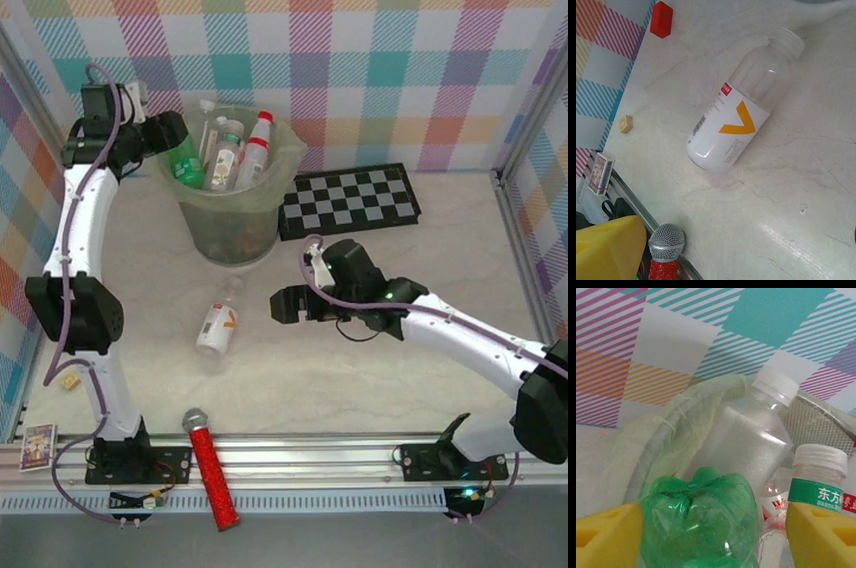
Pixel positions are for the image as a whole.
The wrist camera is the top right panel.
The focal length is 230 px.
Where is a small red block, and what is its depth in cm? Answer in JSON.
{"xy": [662, 18], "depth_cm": 46.0}
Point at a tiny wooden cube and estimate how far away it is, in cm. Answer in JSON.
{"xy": [626, 123], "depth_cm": 49.6}
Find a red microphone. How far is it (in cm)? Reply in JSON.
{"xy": [666, 251], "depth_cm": 31.5}
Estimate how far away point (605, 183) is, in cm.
52.2
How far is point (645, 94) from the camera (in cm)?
49.3
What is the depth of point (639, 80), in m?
0.517
